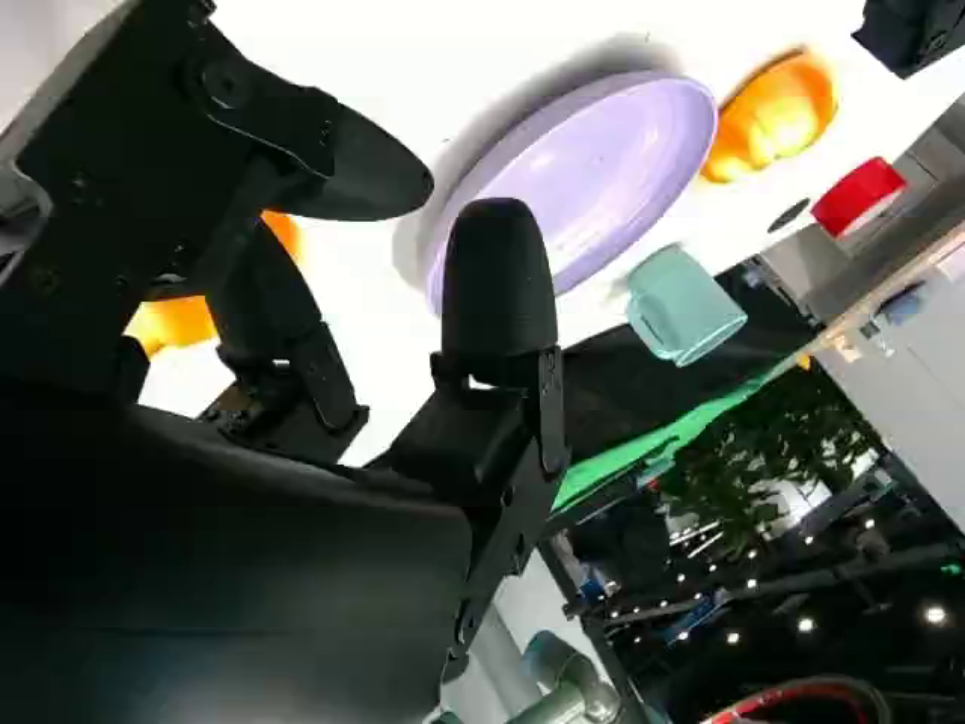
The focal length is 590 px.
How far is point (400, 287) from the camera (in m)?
0.34
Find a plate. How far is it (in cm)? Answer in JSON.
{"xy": [603, 151], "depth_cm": 33.1}
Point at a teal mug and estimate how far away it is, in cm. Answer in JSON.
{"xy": [686, 309], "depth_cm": 52.4}
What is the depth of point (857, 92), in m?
0.48
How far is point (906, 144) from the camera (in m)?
0.71
